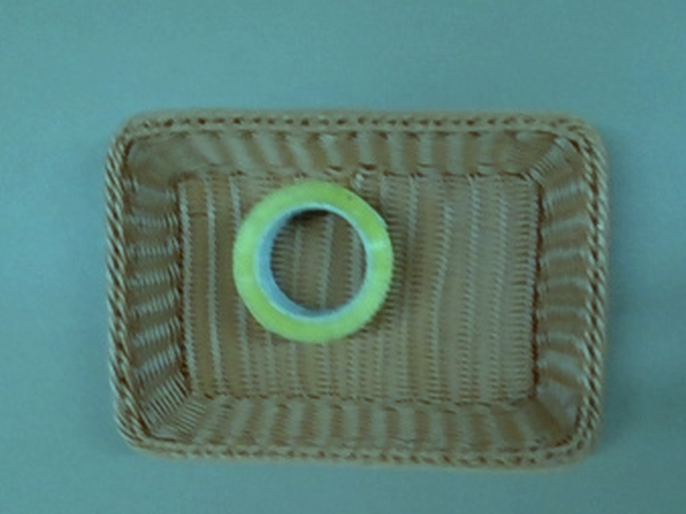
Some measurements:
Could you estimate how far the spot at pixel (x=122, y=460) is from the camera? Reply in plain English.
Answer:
The spot at pixel (x=122, y=460) has a depth from the camera of 621 mm.
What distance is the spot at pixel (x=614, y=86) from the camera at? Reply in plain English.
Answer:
The spot at pixel (x=614, y=86) appears at a camera distance of 583 mm.
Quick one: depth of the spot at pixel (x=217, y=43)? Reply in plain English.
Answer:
The spot at pixel (x=217, y=43) is at a depth of 610 mm.
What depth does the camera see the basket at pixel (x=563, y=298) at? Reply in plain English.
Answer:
The basket at pixel (x=563, y=298) appears at a camera distance of 554 mm.
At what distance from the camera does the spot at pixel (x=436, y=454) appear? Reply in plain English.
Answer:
The spot at pixel (x=436, y=454) appears at a camera distance of 540 mm.
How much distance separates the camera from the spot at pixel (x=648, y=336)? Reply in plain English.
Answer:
Measured from the camera, the spot at pixel (x=648, y=336) is 582 mm away.
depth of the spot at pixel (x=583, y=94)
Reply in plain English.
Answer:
The estimated depth of the spot at pixel (x=583, y=94) from the camera is 585 mm.
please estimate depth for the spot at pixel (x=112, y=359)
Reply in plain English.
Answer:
The depth at the spot at pixel (x=112, y=359) is 558 mm.
